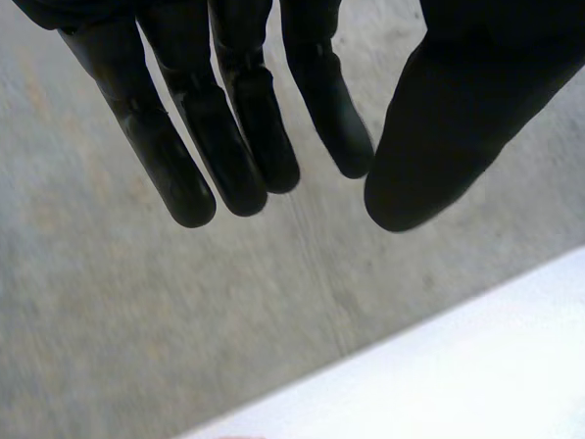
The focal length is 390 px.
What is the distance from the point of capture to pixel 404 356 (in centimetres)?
65.2

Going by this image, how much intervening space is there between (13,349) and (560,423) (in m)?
0.73

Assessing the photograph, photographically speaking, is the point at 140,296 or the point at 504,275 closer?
the point at 140,296

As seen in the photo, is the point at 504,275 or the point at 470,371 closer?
the point at 470,371

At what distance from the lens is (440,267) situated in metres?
0.78

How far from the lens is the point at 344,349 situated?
0.72 m

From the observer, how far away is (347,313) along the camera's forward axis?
722mm

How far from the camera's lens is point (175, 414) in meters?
0.63

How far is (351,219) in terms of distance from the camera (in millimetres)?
731

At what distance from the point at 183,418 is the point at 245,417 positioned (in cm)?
10.5

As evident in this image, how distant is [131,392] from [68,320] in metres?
0.15

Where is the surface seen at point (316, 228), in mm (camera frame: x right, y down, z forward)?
(45, 17, 711)

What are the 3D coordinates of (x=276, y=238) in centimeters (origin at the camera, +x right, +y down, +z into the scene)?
(-2.8, 3.4, 69.0)

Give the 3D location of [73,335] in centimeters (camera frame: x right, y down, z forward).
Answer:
(-34.1, 18.1, 59.7)

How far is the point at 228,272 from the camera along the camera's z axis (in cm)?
66.5

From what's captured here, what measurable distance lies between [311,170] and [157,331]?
0.39 m

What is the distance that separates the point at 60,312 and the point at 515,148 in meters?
0.94

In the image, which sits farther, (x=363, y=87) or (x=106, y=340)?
(x=363, y=87)

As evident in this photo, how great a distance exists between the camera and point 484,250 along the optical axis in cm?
81.1

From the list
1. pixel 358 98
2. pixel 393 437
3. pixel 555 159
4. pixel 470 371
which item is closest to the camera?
pixel 393 437

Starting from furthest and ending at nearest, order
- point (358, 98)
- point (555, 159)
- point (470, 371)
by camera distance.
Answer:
point (555, 159), point (358, 98), point (470, 371)

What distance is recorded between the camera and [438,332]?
27.57 inches

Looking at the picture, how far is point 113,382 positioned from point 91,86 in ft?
1.55
